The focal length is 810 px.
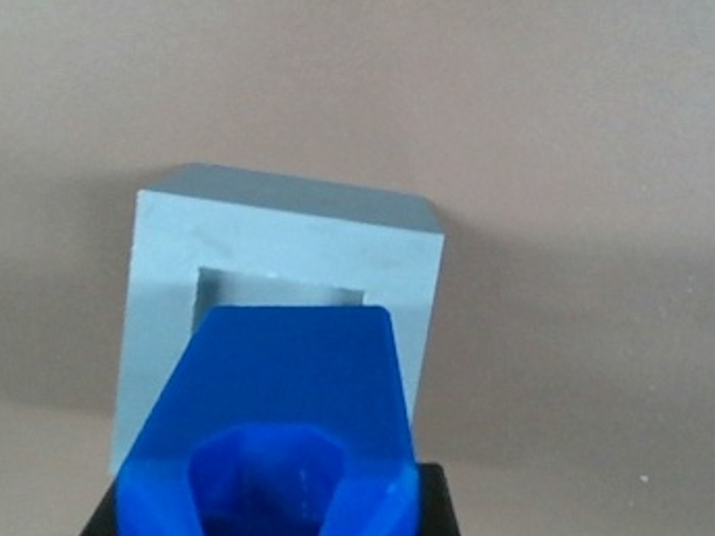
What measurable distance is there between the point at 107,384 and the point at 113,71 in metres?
0.125

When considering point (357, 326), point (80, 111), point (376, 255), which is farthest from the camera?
point (80, 111)

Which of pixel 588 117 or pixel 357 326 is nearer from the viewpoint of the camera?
pixel 357 326

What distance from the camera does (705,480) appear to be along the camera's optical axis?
33.9cm

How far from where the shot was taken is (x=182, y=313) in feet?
0.782

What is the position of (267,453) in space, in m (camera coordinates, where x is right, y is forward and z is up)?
(-0.015, 0.136, -0.031)

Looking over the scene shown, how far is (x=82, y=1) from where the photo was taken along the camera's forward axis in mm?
292

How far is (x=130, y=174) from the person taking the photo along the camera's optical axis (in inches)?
12.10

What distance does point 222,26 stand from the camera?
295mm

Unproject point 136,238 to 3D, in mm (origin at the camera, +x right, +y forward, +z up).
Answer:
(-64, 233, 9)

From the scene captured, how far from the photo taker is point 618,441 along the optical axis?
335 mm

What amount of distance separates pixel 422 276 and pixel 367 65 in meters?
0.102

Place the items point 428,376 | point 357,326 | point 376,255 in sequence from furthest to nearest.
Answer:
point 428,376 > point 376,255 > point 357,326

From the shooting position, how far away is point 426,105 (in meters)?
0.303

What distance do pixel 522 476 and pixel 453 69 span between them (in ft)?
0.550

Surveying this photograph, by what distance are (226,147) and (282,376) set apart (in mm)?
168

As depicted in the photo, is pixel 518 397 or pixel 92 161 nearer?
pixel 92 161

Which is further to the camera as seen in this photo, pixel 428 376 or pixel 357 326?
pixel 428 376

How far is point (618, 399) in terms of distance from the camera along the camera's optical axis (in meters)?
0.330

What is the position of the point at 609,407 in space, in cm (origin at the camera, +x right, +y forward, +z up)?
(10.2, 33.1, -5.6)

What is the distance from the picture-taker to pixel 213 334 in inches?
7.03

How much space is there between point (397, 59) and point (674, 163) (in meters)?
0.114

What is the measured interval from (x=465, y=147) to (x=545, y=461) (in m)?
0.134
